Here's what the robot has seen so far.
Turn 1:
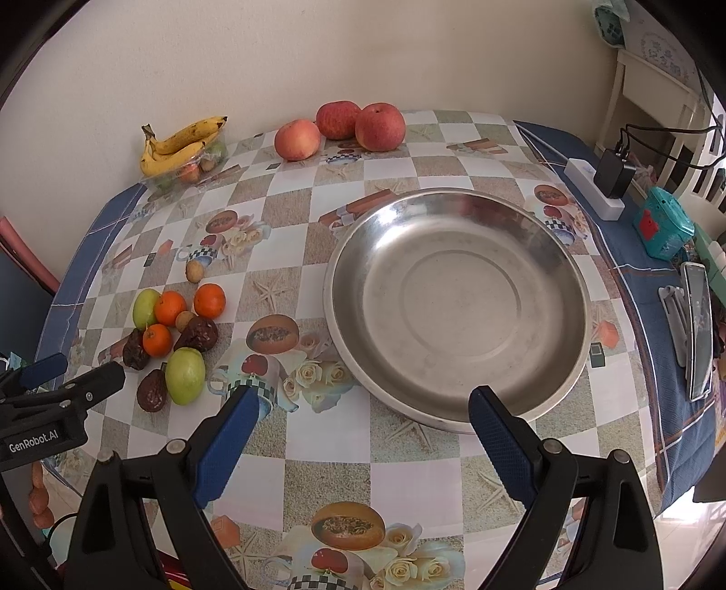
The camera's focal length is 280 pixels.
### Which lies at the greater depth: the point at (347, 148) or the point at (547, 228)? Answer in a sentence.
The point at (347, 148) is further.

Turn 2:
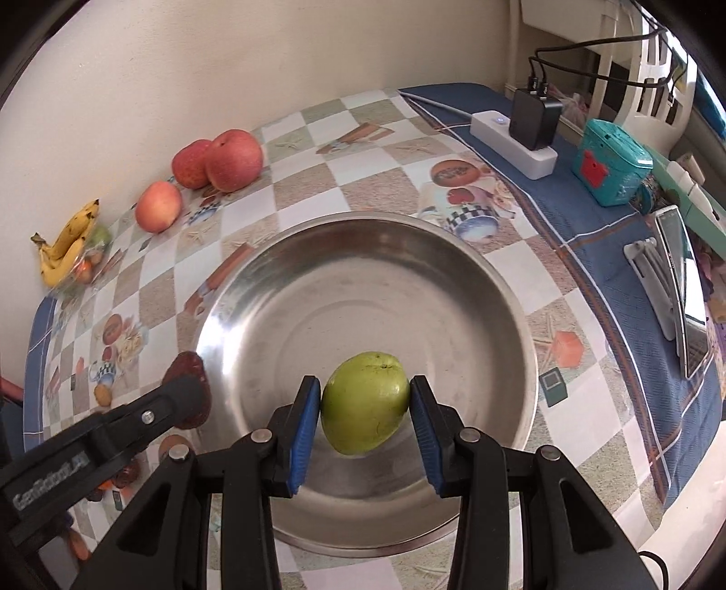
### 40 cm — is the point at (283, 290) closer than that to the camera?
yep

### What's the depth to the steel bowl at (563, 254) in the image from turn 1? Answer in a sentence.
It's roughly 21.1 cm from the lens.

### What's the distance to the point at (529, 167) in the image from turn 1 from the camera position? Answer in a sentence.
It's 31.5 cm away.

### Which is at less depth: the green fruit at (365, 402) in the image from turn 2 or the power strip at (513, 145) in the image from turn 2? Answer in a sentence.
That's the green fruit.

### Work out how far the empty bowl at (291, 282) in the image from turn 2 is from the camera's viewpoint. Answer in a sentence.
It's roughly 22.3 cm from the lens.

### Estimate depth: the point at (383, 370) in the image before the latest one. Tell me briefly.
Roughly 21.6 cm.

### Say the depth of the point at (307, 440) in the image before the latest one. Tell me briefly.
Roughly 19.7 cm from the viewpoint.

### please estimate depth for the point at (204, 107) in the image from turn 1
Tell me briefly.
Maybe 39.5 cm.

